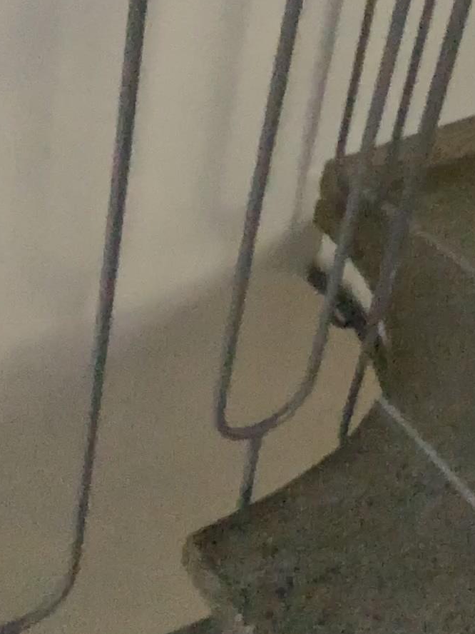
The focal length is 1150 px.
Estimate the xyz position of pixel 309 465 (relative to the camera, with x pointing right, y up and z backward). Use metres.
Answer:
(0.10, -0.20, -1.53)

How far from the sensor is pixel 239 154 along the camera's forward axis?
180 centimetres

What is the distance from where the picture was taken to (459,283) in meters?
1.81

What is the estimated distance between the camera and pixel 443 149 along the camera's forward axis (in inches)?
84.3

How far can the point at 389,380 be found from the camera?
1.62 meters

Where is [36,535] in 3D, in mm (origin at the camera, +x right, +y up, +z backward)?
(-337, -367, -2009)

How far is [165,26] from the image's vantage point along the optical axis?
160cm

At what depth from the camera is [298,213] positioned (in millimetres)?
1988

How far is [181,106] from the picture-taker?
1696 mm

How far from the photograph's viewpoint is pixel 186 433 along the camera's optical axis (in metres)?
2.11

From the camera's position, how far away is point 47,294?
1.72m
